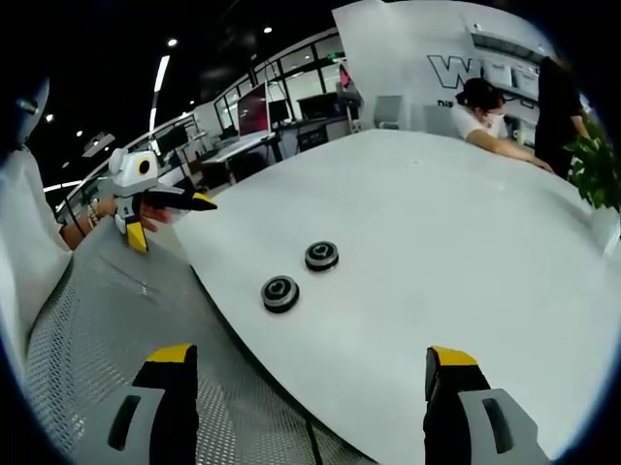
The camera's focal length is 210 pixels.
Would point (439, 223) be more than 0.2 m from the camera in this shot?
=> Yep.
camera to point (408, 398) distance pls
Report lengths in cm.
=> 12.1 cm.
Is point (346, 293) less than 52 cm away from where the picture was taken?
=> Yep.
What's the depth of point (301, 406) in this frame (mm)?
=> 141 mm.
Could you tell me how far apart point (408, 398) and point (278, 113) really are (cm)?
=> 311.6 cm.
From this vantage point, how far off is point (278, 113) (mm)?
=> 2419 mm.
